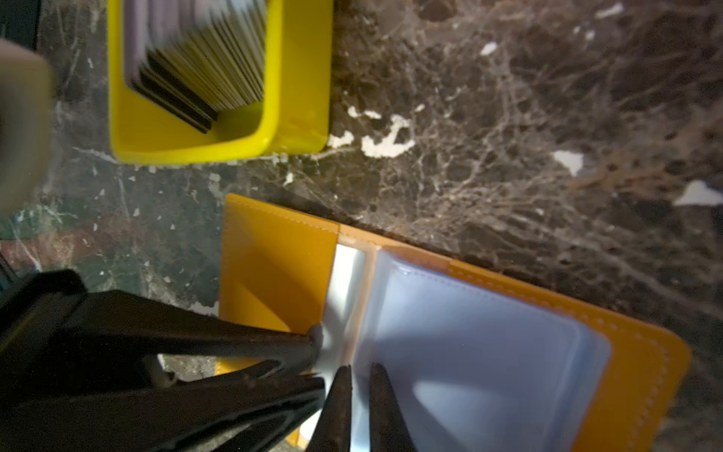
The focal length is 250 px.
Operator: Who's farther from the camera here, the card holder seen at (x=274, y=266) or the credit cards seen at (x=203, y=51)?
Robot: card holder
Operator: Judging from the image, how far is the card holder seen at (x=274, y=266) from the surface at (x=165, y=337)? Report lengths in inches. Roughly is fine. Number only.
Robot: 2
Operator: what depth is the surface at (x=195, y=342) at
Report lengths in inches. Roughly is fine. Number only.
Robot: 3
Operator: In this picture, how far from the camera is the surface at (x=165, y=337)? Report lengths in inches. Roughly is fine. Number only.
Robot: 3
